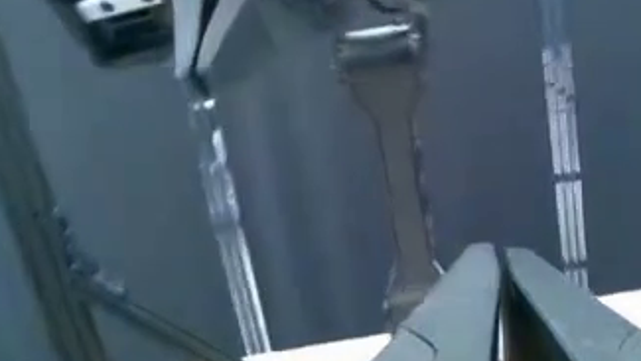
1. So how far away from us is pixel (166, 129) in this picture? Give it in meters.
1.43
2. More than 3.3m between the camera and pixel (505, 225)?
No
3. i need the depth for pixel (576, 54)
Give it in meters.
1.30
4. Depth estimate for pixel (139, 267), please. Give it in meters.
1.52
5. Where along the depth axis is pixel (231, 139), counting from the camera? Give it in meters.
1.43
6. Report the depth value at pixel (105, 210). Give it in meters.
1.49
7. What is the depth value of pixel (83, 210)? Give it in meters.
1.49
